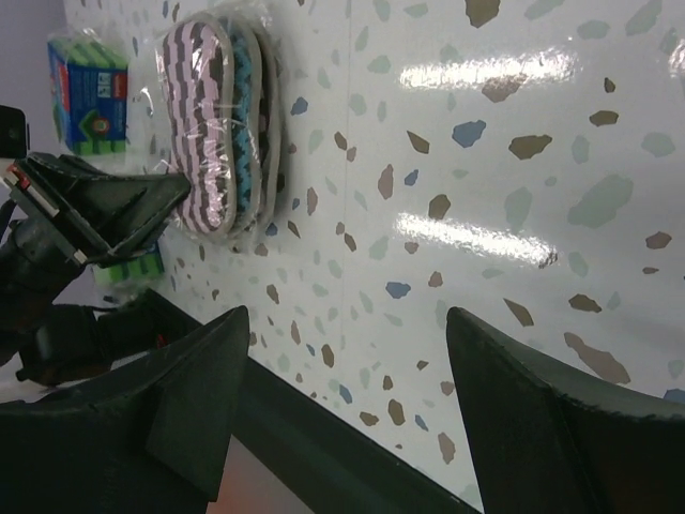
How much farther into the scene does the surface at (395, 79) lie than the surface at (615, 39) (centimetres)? by 7.4 centimetres
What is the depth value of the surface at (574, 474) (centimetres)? 6.4 centimetres.
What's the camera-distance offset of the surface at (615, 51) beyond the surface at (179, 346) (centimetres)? The gap is 5.9 centimetres.
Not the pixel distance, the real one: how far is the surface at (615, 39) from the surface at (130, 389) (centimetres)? About 20.0 centimetres.
